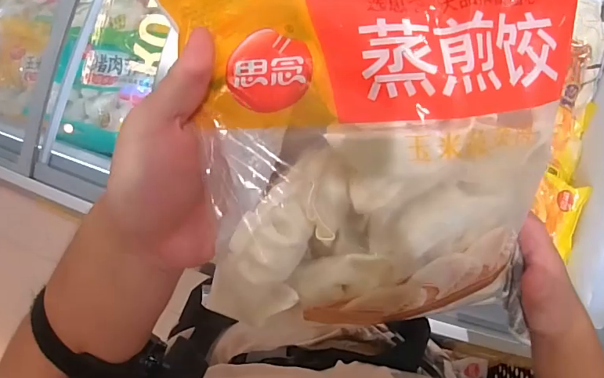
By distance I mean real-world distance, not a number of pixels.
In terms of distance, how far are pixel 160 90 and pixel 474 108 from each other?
5.89 inches

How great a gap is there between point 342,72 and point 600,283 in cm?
59.1

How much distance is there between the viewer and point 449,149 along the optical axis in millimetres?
222

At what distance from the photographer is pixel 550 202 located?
736mm

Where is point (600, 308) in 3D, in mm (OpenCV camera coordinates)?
(425, 171, 578)

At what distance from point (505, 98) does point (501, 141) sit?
21 millimetres

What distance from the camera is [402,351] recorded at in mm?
393

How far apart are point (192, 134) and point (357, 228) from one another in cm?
10.4

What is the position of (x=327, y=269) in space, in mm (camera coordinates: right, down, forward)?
(14, 42, 252)

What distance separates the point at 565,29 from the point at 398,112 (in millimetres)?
105

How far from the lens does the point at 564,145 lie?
0.781m

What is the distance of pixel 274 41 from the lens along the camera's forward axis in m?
0.238

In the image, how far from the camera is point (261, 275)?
0.246 m

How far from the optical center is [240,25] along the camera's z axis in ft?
0.793

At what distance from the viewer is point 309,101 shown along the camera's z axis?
238mm

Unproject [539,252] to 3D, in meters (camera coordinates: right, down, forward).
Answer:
(0.177, 0.048, 0.328)

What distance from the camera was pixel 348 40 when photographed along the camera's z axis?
222mm
